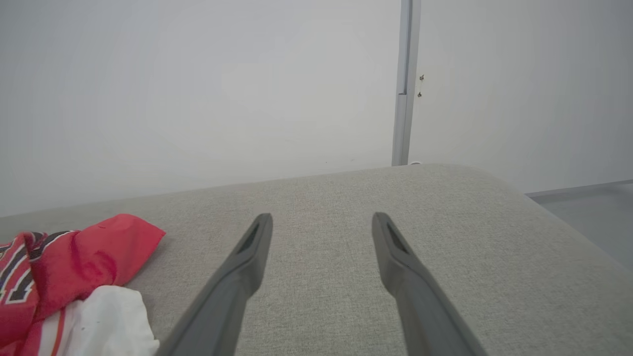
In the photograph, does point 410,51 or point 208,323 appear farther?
point 410,51

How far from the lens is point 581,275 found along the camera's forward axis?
214 mm

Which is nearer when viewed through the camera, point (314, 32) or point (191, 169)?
point (314, 32)

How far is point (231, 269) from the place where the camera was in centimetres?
7.9

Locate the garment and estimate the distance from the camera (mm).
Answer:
[74,262], 211 mm

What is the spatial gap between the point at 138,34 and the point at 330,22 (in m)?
0.369

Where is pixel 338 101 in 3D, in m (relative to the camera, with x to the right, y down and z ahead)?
(0.051, -0.174, 0.562)

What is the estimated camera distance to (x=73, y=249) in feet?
0.714

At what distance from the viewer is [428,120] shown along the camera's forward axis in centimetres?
66.4

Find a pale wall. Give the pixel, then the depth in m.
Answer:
[198, 99], 0.520 m

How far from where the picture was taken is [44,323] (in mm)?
186

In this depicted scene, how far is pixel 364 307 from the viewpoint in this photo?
0.679 ft

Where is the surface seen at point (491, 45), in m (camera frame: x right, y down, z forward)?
(0.436, -0.328, 0.596)

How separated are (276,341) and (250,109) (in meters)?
0.464

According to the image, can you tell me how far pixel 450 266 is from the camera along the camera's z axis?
236 mm

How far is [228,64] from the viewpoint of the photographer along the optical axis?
499 mm

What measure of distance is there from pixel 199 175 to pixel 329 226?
0.421 m

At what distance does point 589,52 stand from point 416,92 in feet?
1.665

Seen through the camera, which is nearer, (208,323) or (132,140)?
(208,323)
